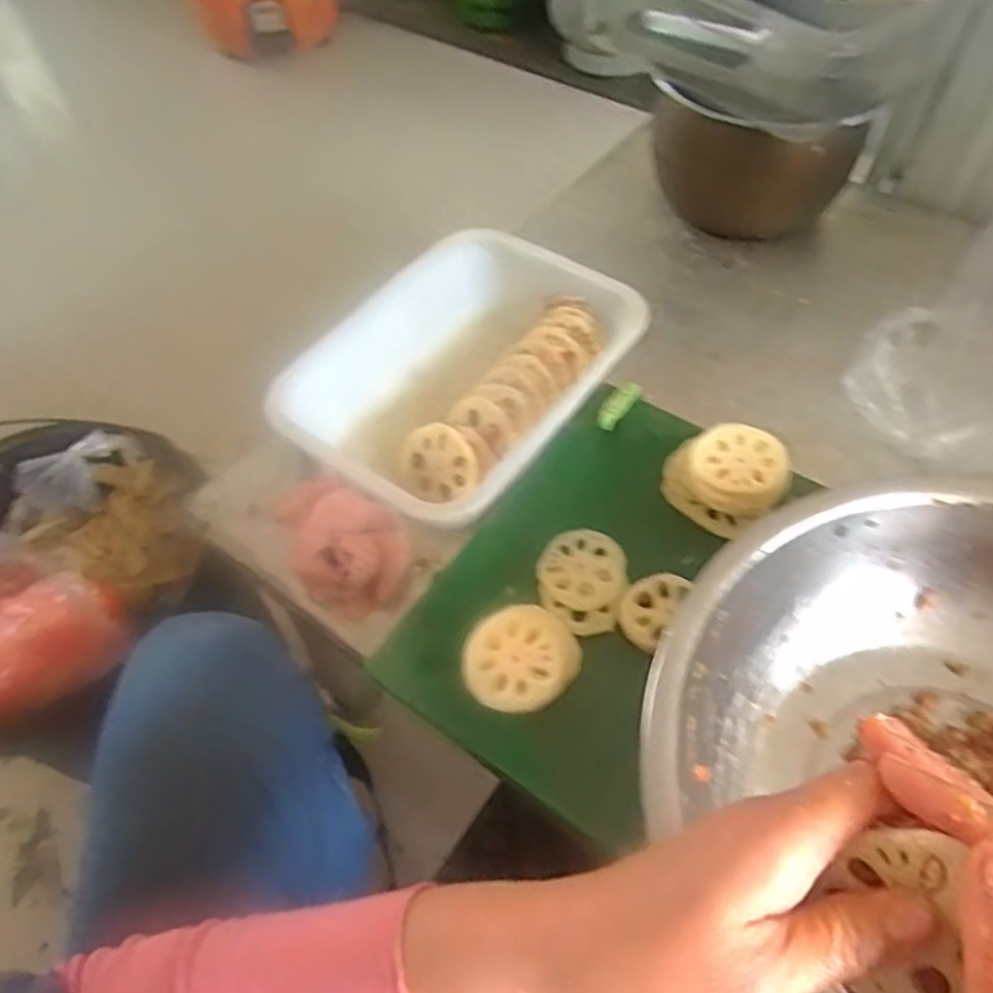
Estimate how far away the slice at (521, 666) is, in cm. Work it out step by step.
Edges: (460, 659), (581, 659)
Real span ≈ 8.0 cm
Span in pixels = 581 − 460 = 121 px
Focal length ≈ 740 px
Distance from the camera = focal length × real span / span in pixels = 740 × 8.0 / 121 = 48.9 cm
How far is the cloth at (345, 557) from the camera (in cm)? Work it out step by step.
Edges: (344, 482), (345, 619)
Real span ≈ 10.4 cm
Span in pixels = √((345 − 344)² + (619 − 482)²) = 137 px
Distance from the camera = focal length × real span / span in pixels = 740 × 10.4 / 137 = 56.2 cm
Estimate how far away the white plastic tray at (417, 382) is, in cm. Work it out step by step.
Edges: (556, 252), (348, 481)
Real span ≈ 26.1 cm
Span in pixels = √((556 − 348)² + (481 − 252)²) = 309 px
Distance from the camera = focal length × real span / span in pixels = 740 × 26.1 / 309 = 62.5 cm
